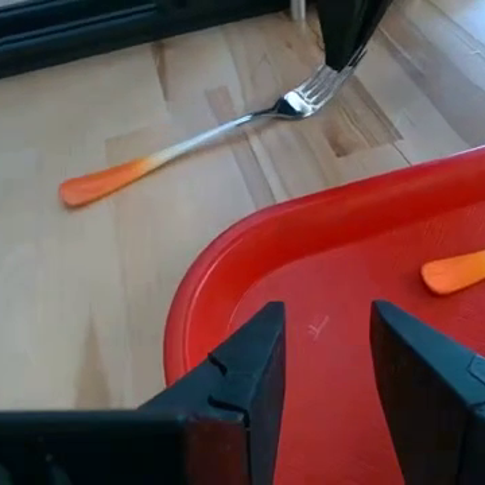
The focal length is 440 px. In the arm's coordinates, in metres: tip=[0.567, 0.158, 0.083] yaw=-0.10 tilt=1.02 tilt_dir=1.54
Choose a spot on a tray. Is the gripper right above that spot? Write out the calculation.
Tray: pixel (391, 216)
Going straight down, the gripper lands at: (337, 416)
Gap right in the picture ~ 0.035 m
Gap up in the picture ~ 0.096 m
Picture right, in the arm's axes = (cos(yaw), sin(yaw)) = (cos(-0.10), sin(-0.10)) = (0.995, -0.100)
Picture up, in the arm's axes = (-sin(yaw), cos(yaw)) = (0.100, 0.995)
Move = gap right * picture right + gap up * picture up = 0.035 * (0.995, -0.100) + 0.096 * (0.100, 0.995) = (0.044, 0.092) m
Goal = tip + move = (0.567, 0.158) + (0.044, 0.092) = (0.611, 0.250) m
Length of the move = sqrt(0.044**2 + 0.092**2) = 0.102 m
Lined up (within 0.02 m)? 0.102 >= 0.02, so no
